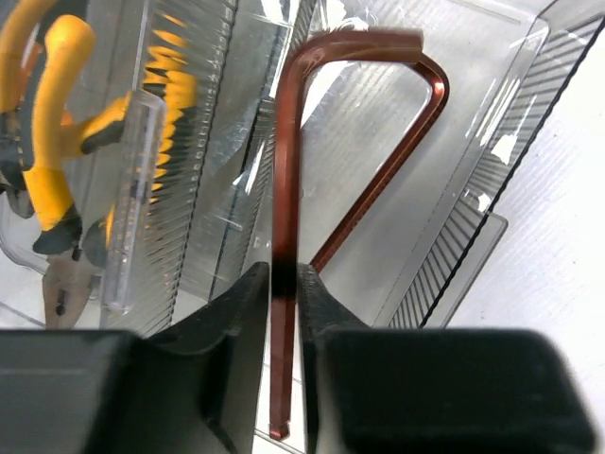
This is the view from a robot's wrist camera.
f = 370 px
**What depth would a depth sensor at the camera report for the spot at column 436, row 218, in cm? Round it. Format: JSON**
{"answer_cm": 24}

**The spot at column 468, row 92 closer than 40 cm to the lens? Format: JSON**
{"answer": true}

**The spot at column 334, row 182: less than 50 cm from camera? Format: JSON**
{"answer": true}

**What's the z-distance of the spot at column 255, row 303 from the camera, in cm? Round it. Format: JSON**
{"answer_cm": 10}

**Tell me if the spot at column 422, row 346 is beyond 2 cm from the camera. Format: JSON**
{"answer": true}

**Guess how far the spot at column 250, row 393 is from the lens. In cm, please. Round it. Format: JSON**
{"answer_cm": 9}

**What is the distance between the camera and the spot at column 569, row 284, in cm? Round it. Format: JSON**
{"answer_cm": 23}

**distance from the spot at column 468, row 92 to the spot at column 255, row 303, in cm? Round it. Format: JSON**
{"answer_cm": 19}

